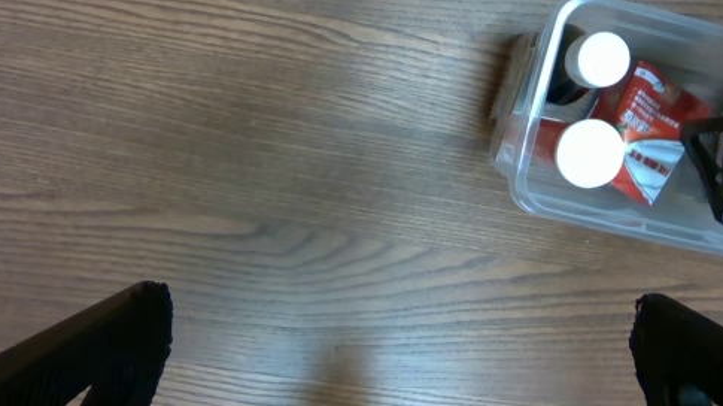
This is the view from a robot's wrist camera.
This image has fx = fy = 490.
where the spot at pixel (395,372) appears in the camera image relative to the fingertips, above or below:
below
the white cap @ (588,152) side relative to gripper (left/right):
right
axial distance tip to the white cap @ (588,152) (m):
0.143
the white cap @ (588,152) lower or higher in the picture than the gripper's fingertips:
higher
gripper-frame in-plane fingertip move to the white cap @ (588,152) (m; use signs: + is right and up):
0.094, -0.040
